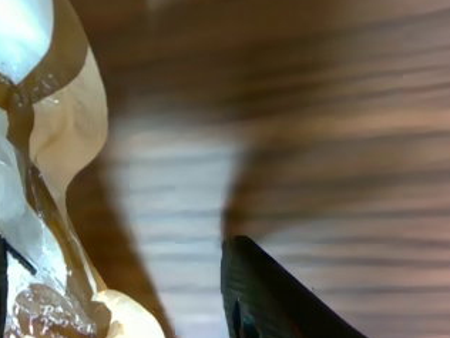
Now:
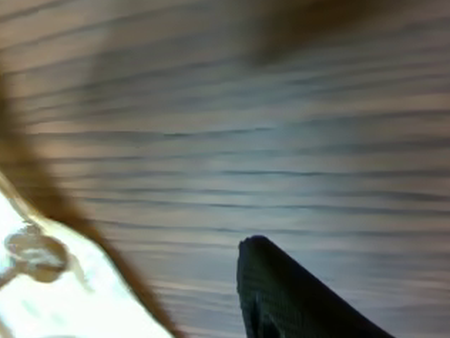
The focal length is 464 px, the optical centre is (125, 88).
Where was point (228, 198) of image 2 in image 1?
[170, 248]
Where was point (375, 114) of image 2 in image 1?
[368, 134]
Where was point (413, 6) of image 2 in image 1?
out of view
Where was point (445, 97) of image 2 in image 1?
out of view
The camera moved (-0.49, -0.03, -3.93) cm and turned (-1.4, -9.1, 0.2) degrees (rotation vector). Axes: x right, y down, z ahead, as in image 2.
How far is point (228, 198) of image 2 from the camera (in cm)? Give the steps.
In image 1: (170, 248)
Lens distortion: small
Without the rotation = (170, 248) rotated by (1.4, 9.1, -0.2) degrees = (246, 239)
Shift in y = 239 - 198 = 41 px
Pixels from centre = 239 - 88 = 151 px
Depth = (focal length * move down - pixels from centre * move ahead) / shift = (464 * (-0.03) - 151 * (-3.93)) / 41 = (-13.92 - (-593.43)) / 41 = 579.51 / 41 = 14.1 cm
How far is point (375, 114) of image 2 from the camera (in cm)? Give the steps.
In image 1: (368, 134)
Lens distortion: small
Without the rotation = (368, 134) rotated by (1.4, 9.1, -0.2) degrees = (471, 126)
Shift in x = 471 - 375 = 96 px
Pixels from centre = 471 - 125 = 346 px
Depth = (focal length * move right - pixels from centre * move ahead) / shift = (464 * (-0.49) - 346 * (-3.93)) / 96 = (-227.36 - (-1359.78)) / 96 = 1132.42 / 96 = 11.8 cm
